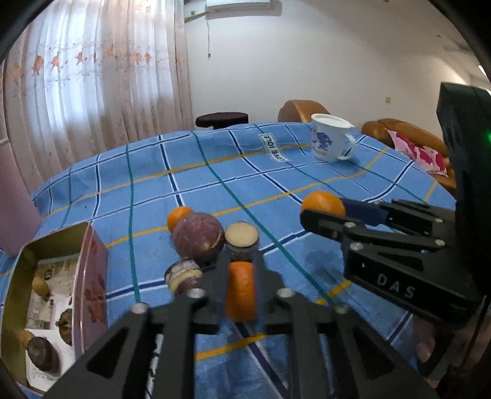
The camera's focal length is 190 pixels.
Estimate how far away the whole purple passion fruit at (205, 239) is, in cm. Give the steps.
True size ≈ 4.8 cm
Edge pixels: (174, 227), (223, 246)
Size in the image = sqrt((223 - 174)^2 + (246 - 227)^2) = 53 px
Depth = focal length * true size / size in the image = 190 * 4.8 / 53 = 17.2 cm
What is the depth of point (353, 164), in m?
0.374
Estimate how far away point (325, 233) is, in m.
0.121
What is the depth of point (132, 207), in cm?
26.1
